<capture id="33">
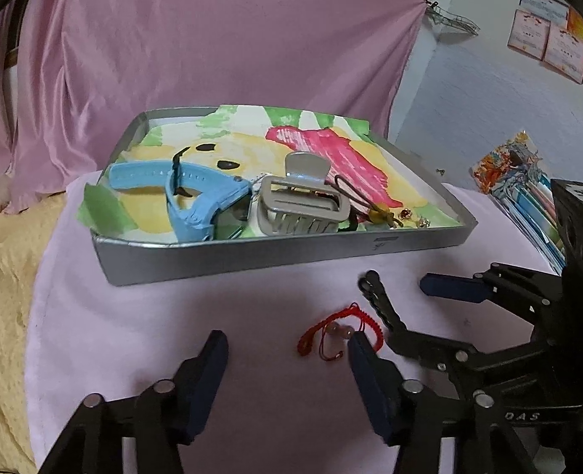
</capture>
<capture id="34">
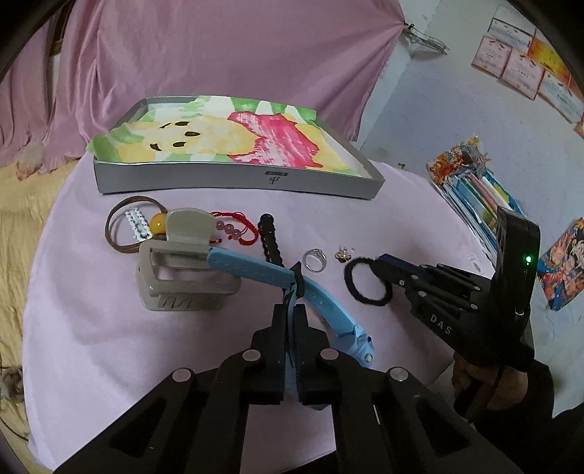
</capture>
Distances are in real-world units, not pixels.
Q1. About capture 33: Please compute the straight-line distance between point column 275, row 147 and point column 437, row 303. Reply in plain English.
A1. Straight-line distance, point column 275, row 147 to point column 437, row 303: 246 mm.

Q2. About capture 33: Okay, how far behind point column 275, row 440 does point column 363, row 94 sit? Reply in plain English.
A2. Seen from the camera, point column 363, row 94 lies further off than point column 275, row 440 by about 909 mm.

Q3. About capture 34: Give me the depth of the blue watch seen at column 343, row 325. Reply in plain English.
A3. Measured from the camera, the blue watch seen at column 343, row 325 is 128 mm away.

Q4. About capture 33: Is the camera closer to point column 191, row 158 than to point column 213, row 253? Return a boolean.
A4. false

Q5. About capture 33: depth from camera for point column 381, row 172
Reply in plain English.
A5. Along the camera's viewing axis, point column 381, row 172 is 338 mm out.

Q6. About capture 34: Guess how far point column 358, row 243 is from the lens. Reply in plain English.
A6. From where the picture was taken, point column 358, row 243 is about 234 mm away.

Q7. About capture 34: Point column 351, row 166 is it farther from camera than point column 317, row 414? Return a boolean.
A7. true

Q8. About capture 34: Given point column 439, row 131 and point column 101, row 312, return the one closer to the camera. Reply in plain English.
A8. Comparing how far point column 439, row 131 and point column 101, row 312 are from the camera, the nearer is point column 101, row 312.

